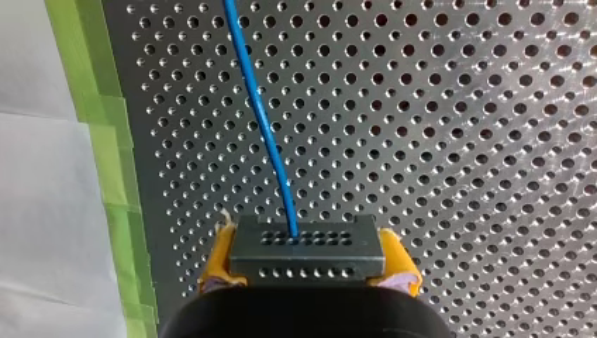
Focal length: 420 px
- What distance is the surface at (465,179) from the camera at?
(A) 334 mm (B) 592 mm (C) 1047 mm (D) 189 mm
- (A) 334 mm
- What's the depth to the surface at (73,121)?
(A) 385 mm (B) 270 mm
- (A) 385 mm
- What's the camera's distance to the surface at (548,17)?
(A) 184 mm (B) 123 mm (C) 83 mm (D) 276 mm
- (D) 276 mm
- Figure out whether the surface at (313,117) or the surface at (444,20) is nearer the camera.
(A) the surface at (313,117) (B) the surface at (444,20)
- (B) the surface at (444,20)
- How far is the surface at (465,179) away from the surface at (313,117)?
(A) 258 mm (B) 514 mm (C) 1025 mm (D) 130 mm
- (D) 130 mm
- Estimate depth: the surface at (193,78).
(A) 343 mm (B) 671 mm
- (A) 343 mm
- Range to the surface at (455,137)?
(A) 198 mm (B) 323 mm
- (B) 323 mm
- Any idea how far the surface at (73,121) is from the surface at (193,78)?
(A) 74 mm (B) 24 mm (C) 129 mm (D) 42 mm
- (C) 129 mm
